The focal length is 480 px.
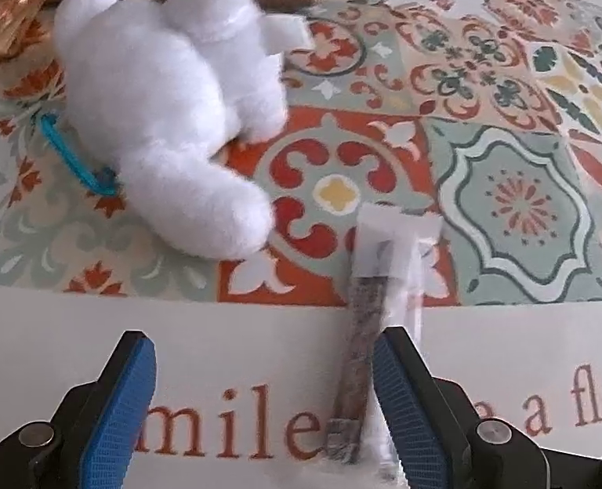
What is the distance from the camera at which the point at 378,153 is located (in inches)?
8.47

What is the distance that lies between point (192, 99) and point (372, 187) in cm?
8.7

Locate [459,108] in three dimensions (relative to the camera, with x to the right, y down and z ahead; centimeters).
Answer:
(8.5, -7.0, 23.9)

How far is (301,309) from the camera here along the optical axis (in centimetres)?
17.5

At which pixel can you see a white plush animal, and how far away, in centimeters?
(169,74), 15.3 centimeters

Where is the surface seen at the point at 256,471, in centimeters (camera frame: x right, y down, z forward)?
(-1.3, 7.4, 14.4)

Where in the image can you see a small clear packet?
(373, 302)

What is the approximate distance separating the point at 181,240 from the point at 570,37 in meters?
0.332

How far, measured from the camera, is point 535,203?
0.216 m

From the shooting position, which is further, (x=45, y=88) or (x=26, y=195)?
(x=45, y=88)

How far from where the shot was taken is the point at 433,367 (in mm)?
170

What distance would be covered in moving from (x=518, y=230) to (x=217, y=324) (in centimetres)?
13.9

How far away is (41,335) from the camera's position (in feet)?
0.503

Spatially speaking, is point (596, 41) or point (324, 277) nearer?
point (324, 277)

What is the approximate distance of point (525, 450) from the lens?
74 millimetres

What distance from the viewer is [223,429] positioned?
15.0cm

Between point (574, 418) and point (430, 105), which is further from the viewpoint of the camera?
point (430, 105)

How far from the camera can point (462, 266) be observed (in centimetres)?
19.3

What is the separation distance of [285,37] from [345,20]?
0.358ft
